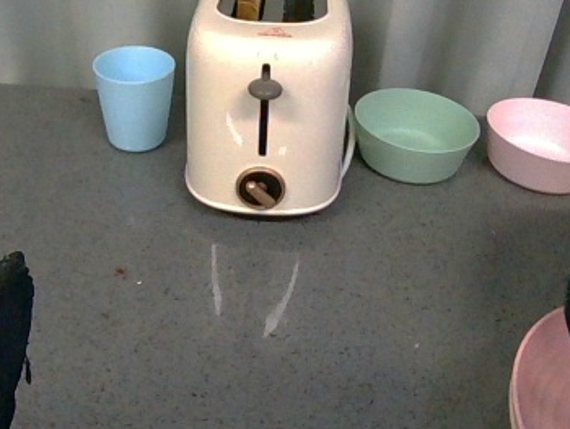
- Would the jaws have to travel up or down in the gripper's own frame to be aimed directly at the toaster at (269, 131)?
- down
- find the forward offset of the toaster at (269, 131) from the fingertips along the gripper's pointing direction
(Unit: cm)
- 35.9cm
